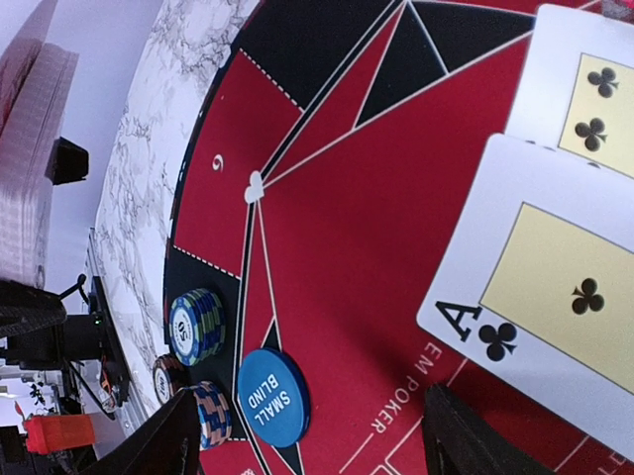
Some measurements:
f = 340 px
Is distance camera to the blue Small Blind button near (272,399) smaller than 7 cm? True or false?
False.

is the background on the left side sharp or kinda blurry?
kinda blurry

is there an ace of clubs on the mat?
yes, there's an ace of clubs lying on the right side.

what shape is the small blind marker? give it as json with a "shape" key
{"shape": "round"}

Can you tell me which is farther away, point (268,431) or point (472,389)?
Point (268,431).

